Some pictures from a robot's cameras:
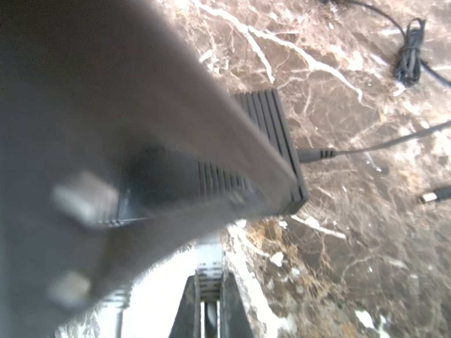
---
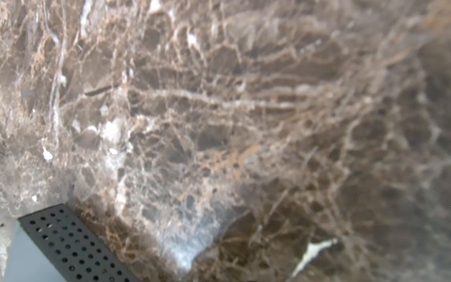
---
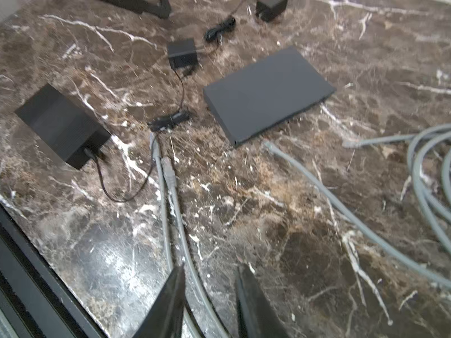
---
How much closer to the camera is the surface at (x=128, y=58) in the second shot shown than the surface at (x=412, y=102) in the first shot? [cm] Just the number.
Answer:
10.2
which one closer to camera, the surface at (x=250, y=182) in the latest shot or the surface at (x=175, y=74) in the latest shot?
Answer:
surface at (x=250, y=182) in the latest shot
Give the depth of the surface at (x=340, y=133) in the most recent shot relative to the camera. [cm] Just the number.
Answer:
28.1
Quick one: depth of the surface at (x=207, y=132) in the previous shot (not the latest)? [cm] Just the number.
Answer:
8.7
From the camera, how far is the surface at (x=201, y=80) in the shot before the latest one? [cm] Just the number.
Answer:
8.6
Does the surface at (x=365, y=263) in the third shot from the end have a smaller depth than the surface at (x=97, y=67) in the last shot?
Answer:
yes
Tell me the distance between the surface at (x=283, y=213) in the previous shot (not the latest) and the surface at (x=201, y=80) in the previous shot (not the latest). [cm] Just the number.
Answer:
5.3
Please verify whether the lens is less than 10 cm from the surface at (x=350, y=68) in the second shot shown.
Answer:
yes
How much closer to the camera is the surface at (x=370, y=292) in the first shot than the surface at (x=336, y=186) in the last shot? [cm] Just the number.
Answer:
10.2
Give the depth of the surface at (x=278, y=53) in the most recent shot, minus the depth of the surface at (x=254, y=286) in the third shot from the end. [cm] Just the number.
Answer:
14.2
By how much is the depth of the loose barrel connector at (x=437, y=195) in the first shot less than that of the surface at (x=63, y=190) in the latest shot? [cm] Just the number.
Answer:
8.8
